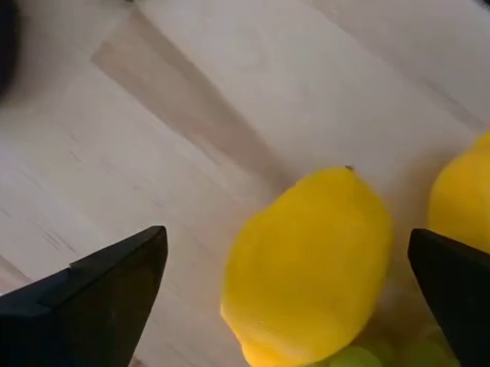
side offset the lemon @ (x=306, y=267) = 0.2 centimetres to the right.
